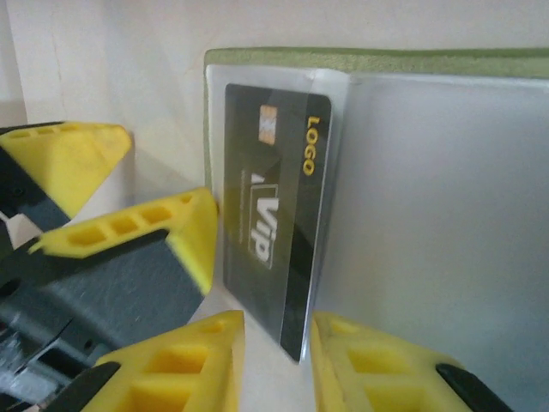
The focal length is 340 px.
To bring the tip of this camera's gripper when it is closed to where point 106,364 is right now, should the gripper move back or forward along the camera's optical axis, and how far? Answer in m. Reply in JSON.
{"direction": "back", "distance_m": 0.030}

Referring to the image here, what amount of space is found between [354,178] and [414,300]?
3.8 centimetres

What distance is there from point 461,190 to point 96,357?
120 mm

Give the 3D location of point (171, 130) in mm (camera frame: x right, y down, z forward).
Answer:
(-52, -38, 171)

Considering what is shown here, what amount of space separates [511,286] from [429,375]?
3.0cm

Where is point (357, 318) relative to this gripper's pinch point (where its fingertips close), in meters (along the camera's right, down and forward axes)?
(0.026, 0.002, 0.013)

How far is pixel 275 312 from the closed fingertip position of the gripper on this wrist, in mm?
42

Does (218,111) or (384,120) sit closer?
(384,120)

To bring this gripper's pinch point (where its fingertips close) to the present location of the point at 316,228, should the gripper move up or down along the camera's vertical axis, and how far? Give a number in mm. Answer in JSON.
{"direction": "up", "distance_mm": 26}

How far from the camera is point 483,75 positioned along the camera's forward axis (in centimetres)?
7.0

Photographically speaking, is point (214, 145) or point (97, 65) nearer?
point (214, 145)

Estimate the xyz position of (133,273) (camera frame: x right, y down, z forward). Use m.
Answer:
(-0.043, 0.021, 0.103)

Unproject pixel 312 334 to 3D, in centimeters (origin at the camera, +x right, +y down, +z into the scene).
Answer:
(1.0, 3.3, 8.7)

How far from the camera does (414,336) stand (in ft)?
0.31

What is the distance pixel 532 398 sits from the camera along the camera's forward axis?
0.07 m

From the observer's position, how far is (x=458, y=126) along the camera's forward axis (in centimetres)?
7.5

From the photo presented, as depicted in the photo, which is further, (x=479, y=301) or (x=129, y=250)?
(x=129, y=250)

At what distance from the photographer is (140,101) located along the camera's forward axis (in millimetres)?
191

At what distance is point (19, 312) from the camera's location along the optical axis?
8.9cm

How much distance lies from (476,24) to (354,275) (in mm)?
71

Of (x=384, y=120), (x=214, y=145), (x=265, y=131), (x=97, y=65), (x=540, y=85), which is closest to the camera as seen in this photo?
(x=540, y=85)

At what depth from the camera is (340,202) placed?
0.338 feet

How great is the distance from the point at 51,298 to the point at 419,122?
10.6 cm

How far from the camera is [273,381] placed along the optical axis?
15.0 centimetres

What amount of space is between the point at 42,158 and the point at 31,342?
116 mm

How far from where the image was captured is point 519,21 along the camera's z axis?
0.06 metres

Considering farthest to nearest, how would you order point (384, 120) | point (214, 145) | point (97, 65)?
1. point (97, 65)
2. point (214, 145)
3. point (384, 120)
